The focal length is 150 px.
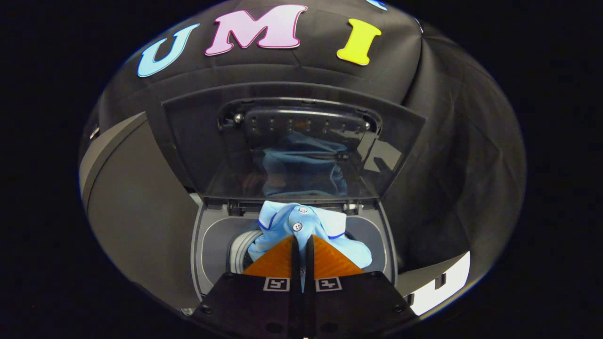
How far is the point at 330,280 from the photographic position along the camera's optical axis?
6.5 centimetres

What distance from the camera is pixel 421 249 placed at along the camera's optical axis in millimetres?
569

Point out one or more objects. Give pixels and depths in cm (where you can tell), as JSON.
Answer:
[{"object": "washing machine", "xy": [212, 245], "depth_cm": 22.9}, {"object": "light blue shirt", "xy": [301, 223]}, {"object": "lid", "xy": [292, 141], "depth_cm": 19.2}]

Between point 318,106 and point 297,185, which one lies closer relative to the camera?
point 318,106

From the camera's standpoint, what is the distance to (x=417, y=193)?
0.628 metres

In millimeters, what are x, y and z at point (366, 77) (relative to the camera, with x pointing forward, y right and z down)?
(489, 265, -482)

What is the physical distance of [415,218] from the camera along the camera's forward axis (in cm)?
64.2

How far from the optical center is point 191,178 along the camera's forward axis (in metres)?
0.211

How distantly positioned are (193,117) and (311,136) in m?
0.156

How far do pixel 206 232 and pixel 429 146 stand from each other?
86.2cm

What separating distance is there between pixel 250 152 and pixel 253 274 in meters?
0.168

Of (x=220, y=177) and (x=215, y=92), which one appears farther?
(x=220, y=177)

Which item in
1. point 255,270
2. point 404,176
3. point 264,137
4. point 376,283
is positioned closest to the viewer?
point 376,283

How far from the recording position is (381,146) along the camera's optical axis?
21.4 cm

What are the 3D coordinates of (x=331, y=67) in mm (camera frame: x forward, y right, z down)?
(447, 105, -484)

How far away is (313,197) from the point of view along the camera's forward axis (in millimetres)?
279

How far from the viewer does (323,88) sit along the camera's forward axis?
14.4 cm

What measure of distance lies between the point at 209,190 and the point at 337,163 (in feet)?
0.743
